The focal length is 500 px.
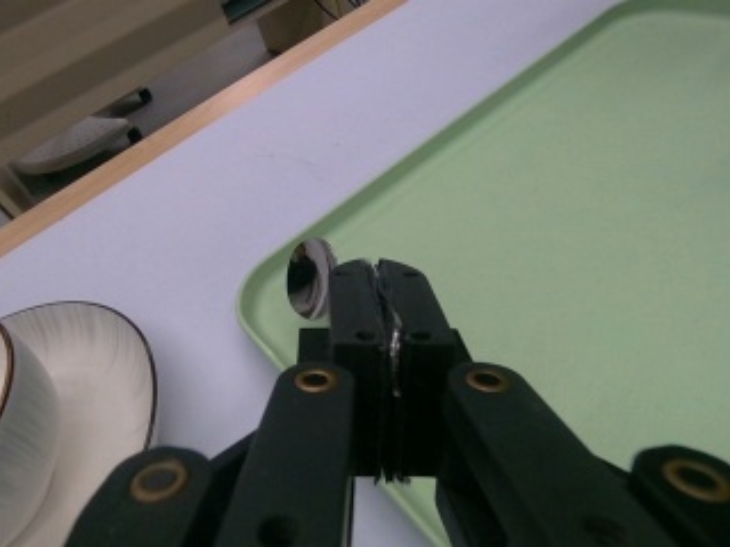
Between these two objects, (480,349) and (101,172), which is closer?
(480,349)

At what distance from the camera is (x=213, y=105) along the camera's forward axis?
486mm

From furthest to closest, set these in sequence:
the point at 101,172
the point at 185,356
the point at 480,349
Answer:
the point at 101,172
the point at 185,356
the point at 480,349

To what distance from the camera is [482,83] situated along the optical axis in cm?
36.6

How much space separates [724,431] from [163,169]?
378mm

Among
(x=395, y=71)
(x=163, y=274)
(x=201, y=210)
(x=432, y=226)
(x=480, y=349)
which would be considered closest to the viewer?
(x=480, y=349)

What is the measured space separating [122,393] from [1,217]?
1.240 m

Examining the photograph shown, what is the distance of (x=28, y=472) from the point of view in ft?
0.551

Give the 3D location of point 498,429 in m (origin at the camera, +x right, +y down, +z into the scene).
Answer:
(0.016, 0.019, 0.063)

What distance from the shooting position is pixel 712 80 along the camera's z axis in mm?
307

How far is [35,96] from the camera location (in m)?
1.144

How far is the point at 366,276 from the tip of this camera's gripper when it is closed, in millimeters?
7

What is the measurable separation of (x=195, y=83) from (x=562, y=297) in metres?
1.989

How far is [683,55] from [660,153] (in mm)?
102

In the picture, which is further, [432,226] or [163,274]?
[163,274]

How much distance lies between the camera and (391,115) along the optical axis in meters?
0.364

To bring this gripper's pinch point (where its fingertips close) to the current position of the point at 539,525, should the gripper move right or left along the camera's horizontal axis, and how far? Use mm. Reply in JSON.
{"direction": "right", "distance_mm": 17}

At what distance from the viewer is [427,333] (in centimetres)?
8.6

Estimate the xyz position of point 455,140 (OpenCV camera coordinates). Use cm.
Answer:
(5.7, -8.5, 32.1)

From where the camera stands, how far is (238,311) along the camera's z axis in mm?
246

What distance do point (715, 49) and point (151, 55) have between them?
133.2cm

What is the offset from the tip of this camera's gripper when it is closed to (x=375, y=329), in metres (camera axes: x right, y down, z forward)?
(0.002, 0.002, -0.027)

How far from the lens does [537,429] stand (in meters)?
0.063

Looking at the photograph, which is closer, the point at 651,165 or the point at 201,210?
the point at 651,165

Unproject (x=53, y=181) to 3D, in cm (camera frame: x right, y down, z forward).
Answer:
(-106.9, -31.9, 160.7)

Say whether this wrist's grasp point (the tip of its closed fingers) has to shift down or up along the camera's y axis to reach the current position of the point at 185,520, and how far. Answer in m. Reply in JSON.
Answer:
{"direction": "down", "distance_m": 0.018}

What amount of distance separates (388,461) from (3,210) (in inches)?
56.43
